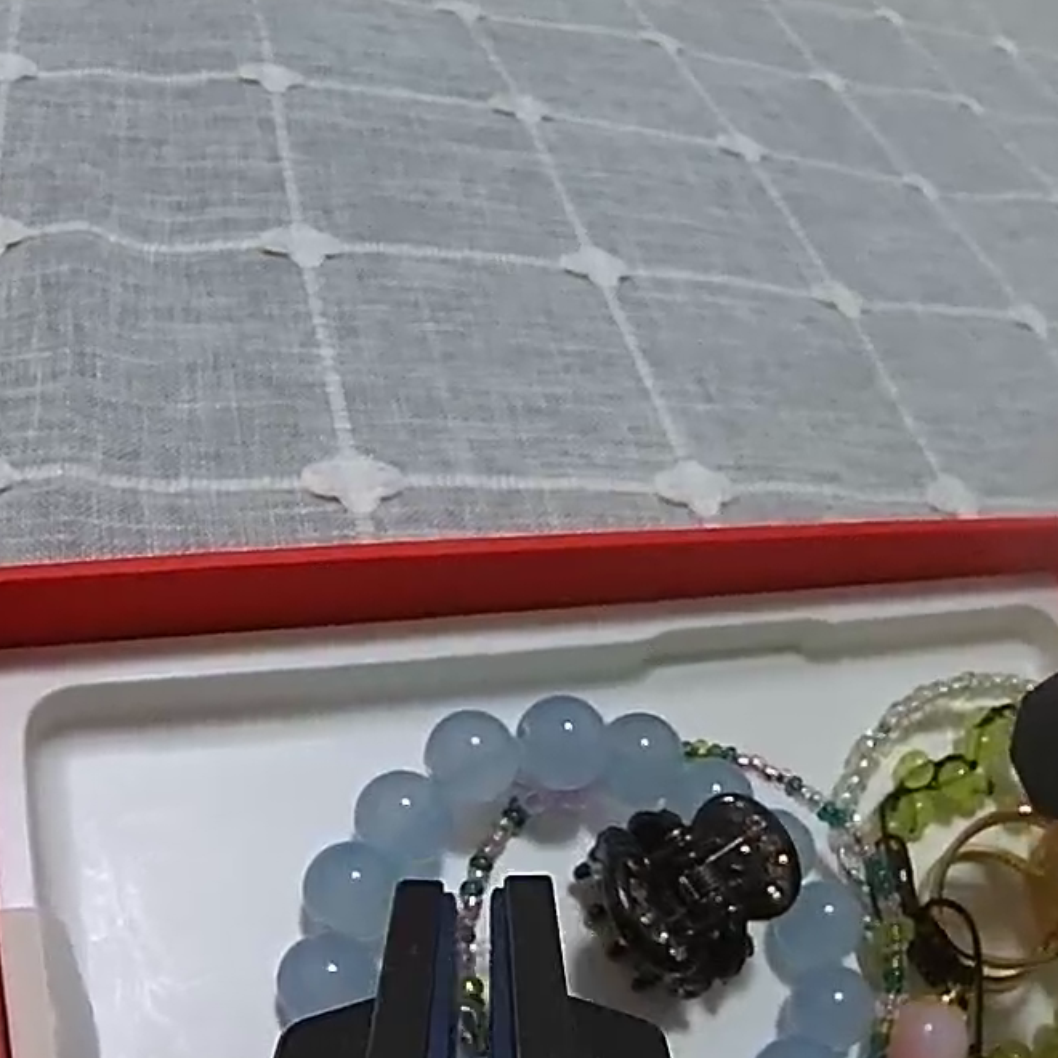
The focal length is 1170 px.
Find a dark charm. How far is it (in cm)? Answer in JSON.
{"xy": [670, 888], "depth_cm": 13.3}
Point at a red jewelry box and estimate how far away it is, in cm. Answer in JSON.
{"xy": [369, 600], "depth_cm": 14.6}
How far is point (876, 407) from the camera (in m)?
0.279
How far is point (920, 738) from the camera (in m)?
0.170
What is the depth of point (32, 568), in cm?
12.7
